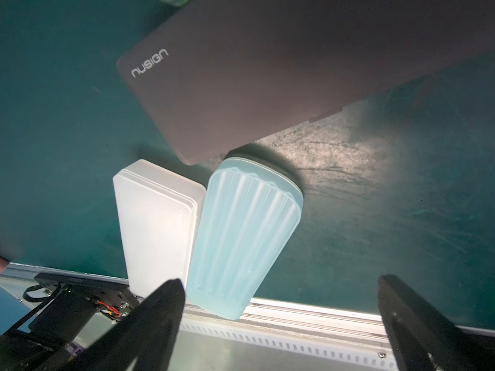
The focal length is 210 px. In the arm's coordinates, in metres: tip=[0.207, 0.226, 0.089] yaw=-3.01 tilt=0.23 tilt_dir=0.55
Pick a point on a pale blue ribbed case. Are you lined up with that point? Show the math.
Pale blue ribbed case: pixel (251, 215)
Going straight down, the gripper lands at: (296, 202)
Offset right in the picture ≈ -0.034 m
Offset up in the picture ≈ -0.017 m
Picture right, in the arm's axes = (cos(yaw), sin(yaw)) = (cos(-3.01), sin(-3.01)) = (-0.991, -0.131)
Picture up, in the arm's axes = (-sin(yaw), cos(yaw)) = (0.131, -0.991)
Move = offset right · picture right + offset up · picture up = -0.034 · (-0.991, -0.131) + (-0.017) · (0.131, -0.991) = (0.031, 0.021) m
New position = tip + move = (0.207, 0.226) + (0.031, 0.021) = (0.238, 0.247) m
Distance to move = √(0.031² + 0.021²) = 0.037 m
Lined up (within 0.02 m)? 0.037 ≥ 0.02, so no
